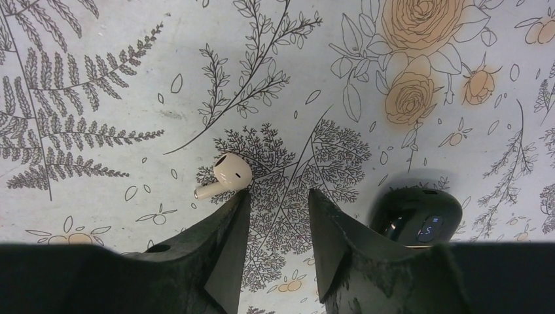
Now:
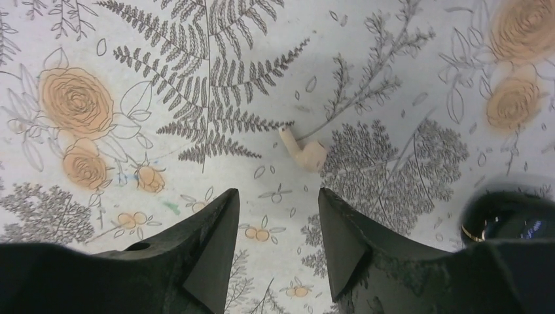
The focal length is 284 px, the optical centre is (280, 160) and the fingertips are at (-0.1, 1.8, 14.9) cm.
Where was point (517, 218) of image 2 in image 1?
[418, 216]
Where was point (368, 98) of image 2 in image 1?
[252, 98]
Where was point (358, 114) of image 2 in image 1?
[242, 117]
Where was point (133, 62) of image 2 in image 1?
out of view
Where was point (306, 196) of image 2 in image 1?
[197, 214]
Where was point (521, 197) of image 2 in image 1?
[421, 194]
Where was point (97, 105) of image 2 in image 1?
out of view
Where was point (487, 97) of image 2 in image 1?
[385, 92]
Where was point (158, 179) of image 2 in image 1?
out of view
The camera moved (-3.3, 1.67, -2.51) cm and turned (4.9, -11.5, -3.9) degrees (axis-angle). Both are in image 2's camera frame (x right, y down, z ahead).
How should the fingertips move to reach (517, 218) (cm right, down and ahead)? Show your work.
Same point in image 1: (418, 216)
Lens distortion: small
Corrected for the turn = (418, 216) rotated by (-4.9, 11.5, 3.9) degrees = (496, 264)
Shift in y = 264 - 218 = 46 px
Pixels from centre = 264 - 160 = 104 px
Depth = (focal length · move down - pixels from centre · move ahead) / shift = (284 · 1.67 - 104 · (-2.51)) / 46 = (474.28 - (-261.04)) / 46 = 735.32 / 46 = 16.0 cm
Right of the camera ≈ 13.6 cm
Down from the camera ≈ 3.3 cm
Offset = (right, down, depth) - fingertips = (13.6, 3.3, 16.0) - (-0.1, 1.8, 14.9) = (13.7, 1.5, 1.1) cm
Between the fingers? no
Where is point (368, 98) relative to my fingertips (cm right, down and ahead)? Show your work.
Same point in image 1: (252, 98)
Lens distortion: small
Corrected for the turn = (252, 98) rotated by (-4.9, 11.5, 3.9) degrees = (313, 123)
Shift in x = 313 - 368 = -55 px
Pixels from centre = 313 - 280 = 33 px
Depth = (focal length · move right - pixels from centre · move ahead) / shift = (284 · (-3.3) - 33 · (-2.51)) / (-55) = (-937.2 - (-82.83)) / (-55) = -854.37 / (-55) = 15.5 cm
Right of the camera = (x - centre x) · depth / focal length = (368 - 280) · 15.5 / 284 = 4.8 cm
Down from the camera = (y - centre y) · depth / focal length = (98 - 160) · 15.5 / 284 = -3.4 cm
Offset = (right, down, depth) - fingertips = (4.8, -3.4, 15.5) - (-0.1, 1.8, 14.9) = (4.9, -5.2, 0.6) cm
Between the fingers? no
